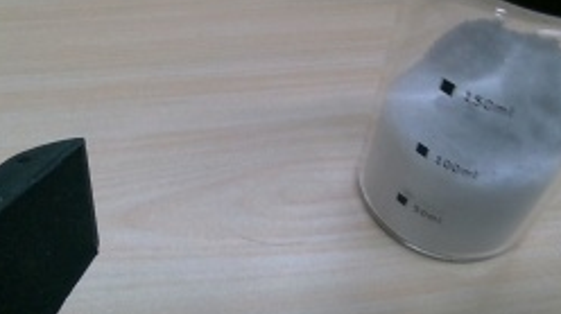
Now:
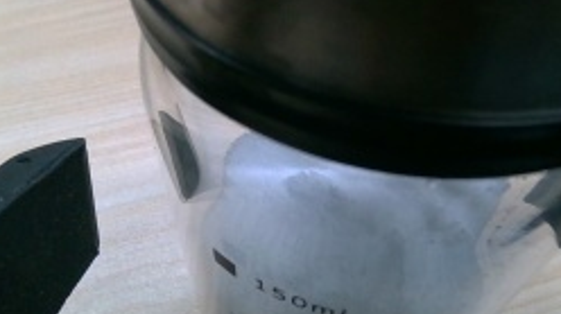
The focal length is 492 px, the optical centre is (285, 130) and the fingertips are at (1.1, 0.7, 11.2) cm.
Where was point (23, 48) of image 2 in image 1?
[203, 12]
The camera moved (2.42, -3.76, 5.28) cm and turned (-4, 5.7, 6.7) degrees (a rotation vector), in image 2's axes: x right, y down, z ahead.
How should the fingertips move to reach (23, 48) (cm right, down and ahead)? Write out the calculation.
Same point in image 1: (203, 12)
Lens distortion: small
With the camera's turn undone = (203, 12) rotated by (4, -5.7, -6.7) degrees = (134, -14)
Shift in x = 134 - 23 = 111 px
Pixels from centre = 134 - 285 = -151 px
Depth = (focal length · move right - pixels from centre · move ahead) / shift = (492 · 2.42 - (-151) · 5.28) / 111 = (1190.64 - (-797.28)) / 111 = 1987.92 / 111 = 17.9 cm
Right of the camera = (x - centre x) · depth / focal length = (23 - 285) · 17.9 / 492 = -9.5 cm
Down from the camera = (y - centre y) · depth / focal length = (48 - 130) · 17.9 / 492 = -3.0 cm
From the fingertips = (right, down, depth) - fingertips = (-9.5, -3.0, 17.9) - (1.1, 0.7, 11.2) = (-10.6, -3.7, 6.7) cm
Between the fingers? no
